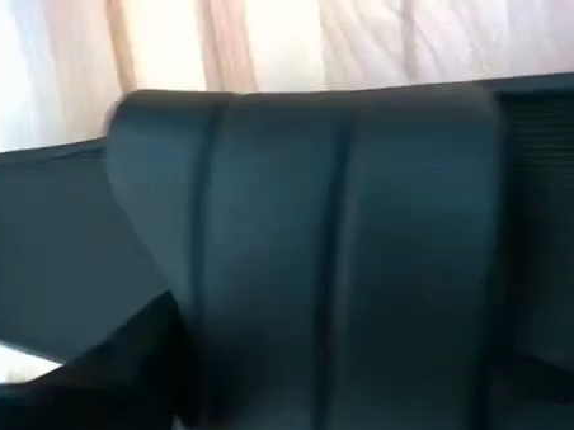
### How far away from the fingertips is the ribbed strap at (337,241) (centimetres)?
roughly 4.1 centimetres

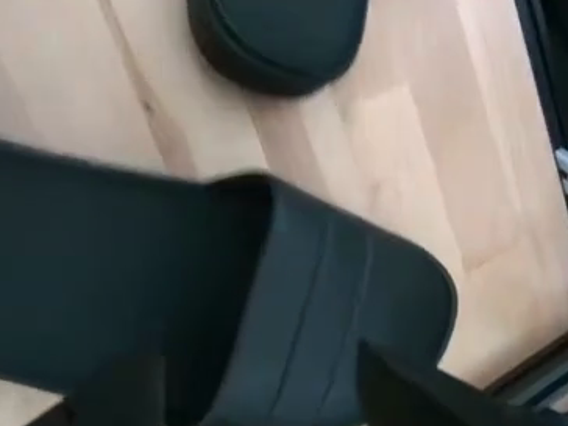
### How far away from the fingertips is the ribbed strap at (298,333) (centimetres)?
roughly 8.1 centimetres

